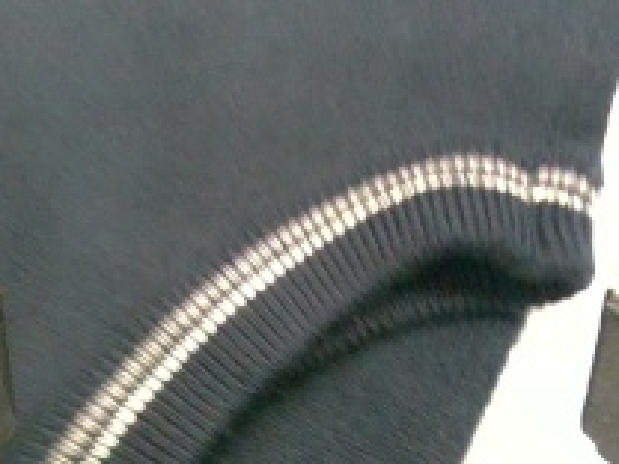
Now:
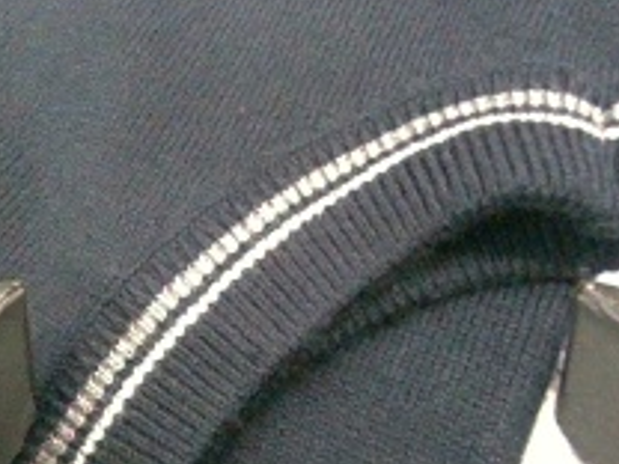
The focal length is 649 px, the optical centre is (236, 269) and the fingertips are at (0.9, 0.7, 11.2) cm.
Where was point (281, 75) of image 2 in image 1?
[267, 141]
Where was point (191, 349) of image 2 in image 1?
[191, 371]
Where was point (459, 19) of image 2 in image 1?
[415, 95]
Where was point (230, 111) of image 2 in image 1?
[224, 171]
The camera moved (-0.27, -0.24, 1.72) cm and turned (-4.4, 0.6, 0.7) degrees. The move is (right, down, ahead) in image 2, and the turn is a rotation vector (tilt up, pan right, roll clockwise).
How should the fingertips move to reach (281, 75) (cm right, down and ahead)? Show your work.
In image 1: (267, 141)
Lens distortion: small
With the camera's turn undone = (267, 141) rotated by (4.4, -0.6, -0.7) degrees = (259, 88)
Shift in x = 259 - 281 = -22 px
Pixels from centre = 259 - 236 = 23 px
Depth = (focal length * move right - pixels from centre * move ahead) / shift = (649 * (-0.27) - 23 * 1.72) / (-22) = (-175.23 - 39.56) / (-22) = -214.79 / (-22) = 9.8 cm
Right of the camera = (x - centre x) * depth / focal length = (281 - 236) * 9.8 / 649 = 0.7 cm
Down from the camera = (y - centre y) * depth / focal length = (75 - 269) * 9.8 / 649 = -2.9 cm
Offset = (right, down, depth) - fingertips = (0.7, -2.9, 9.8) - (0.9, 0.7, 11.2) = (-0.2, -3.6, -1.4) cm
Between the fingers? no
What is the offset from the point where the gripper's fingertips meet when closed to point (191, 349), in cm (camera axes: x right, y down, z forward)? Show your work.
In image 1: (191, 371)
Lens distortion: small
With the camera's turn undone = (191, 371) rotated by (4.4, -0.6, -0.7) degrees = (186, 321)
Shift in y = 321 - 349 = -28 px
Pixels from centre = 321 - 269 = 52 px
Depth = (focal length * move down - pixels from centre * move ahead) / shift = (649 * (-0.24) - 52 * 1.72) / (-28) = (-155.76 - 89.44) / (-28) = -245.2 / (-28) = 8.8 cm
Right of the camera = (x - centre x) * depth / focal length = (191 - 236) * 8.8 / 649 = -0.6 cm
Down from the camera = (y - centre y) * depth / focal length = (349 - 269) * 8.8 / 649 = 1.1 cm
Offset = (right, down, depth) - fingertips = (-0.6, 1.1, 8.8) - (0.9, 0.7, 11.2) = (-1.5, 0.4, -2.4) cm
Between the fingers? yes
